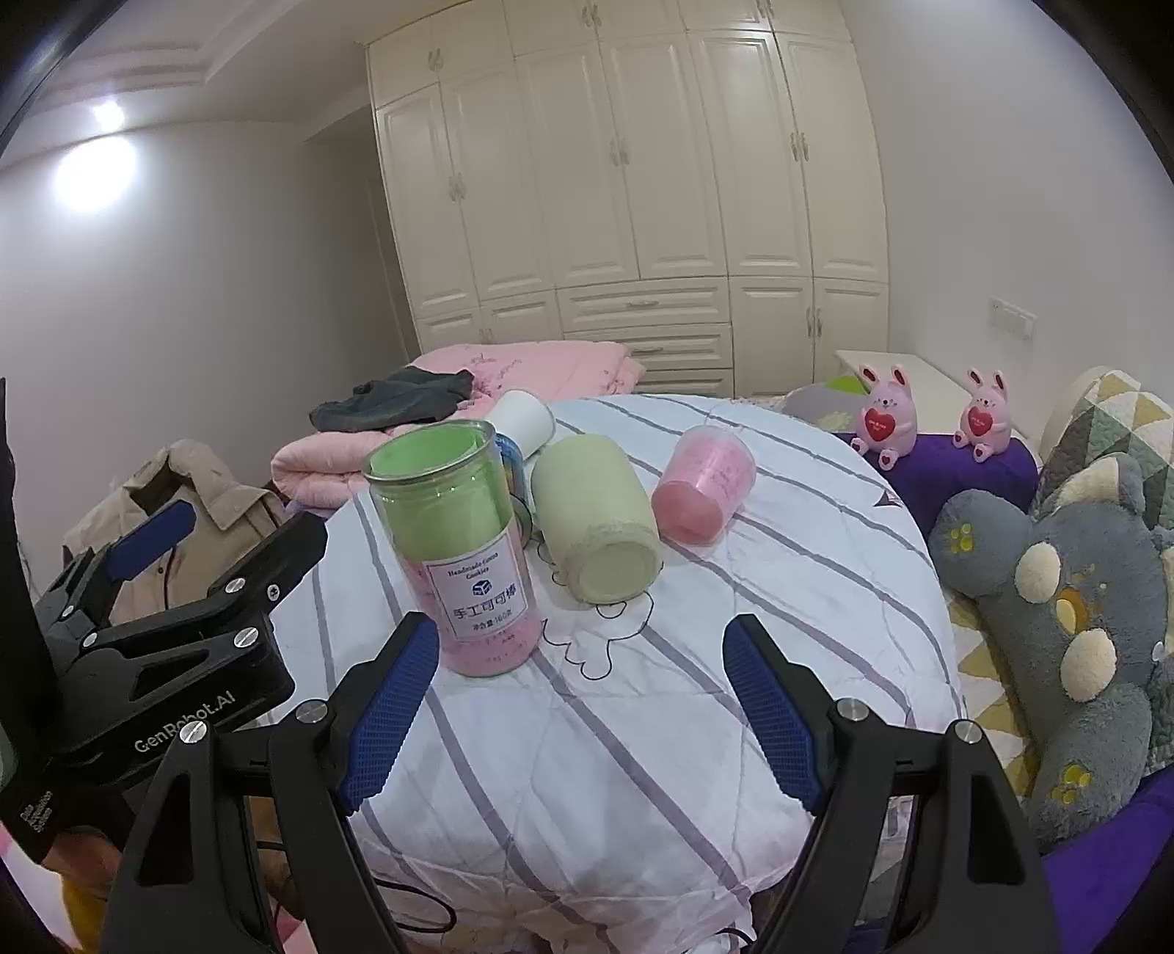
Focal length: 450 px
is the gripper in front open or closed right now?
The gripper is open.

Camera distance of the pale green cup seen at <599, 518>, in cm?
25.4

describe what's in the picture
A gripper faces a round table with a striped cloth holding several cups and a labelled clear jar, in a bedroom with cream wardrobes and plush toys off to the right.

To grasp the pale green cup seen at <599, 518>, what opening width is needed, in cm?
6.9

Estimate the physical length of the pink cup seen at <705, 485> from the picture. (Unit: cm)
9.0

depth from camera for the pink cup seen at <705, 485>
(Unit: cm)
28.8

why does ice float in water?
Ice floats because it is less dense than liquid water.

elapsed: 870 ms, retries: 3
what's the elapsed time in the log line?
The elapsed time is 870 ms.

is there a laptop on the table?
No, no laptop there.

